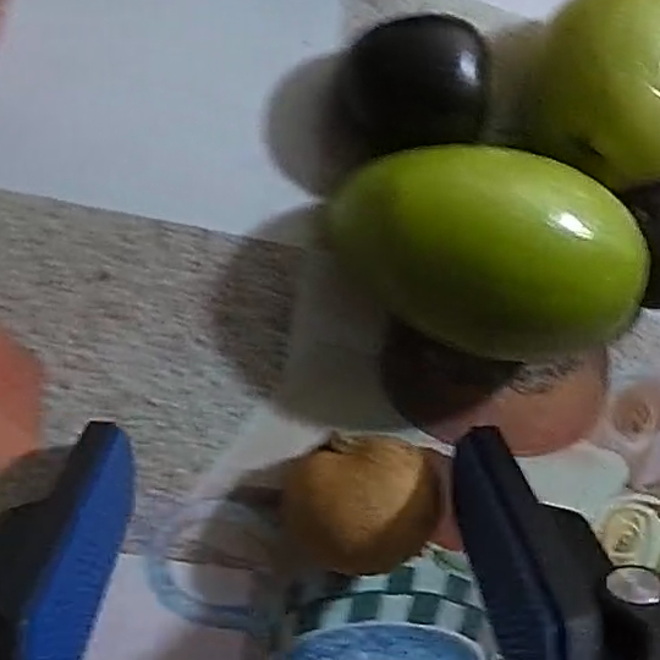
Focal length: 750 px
The true width of the green mango seen at (506, 254) is 3.4 cm.
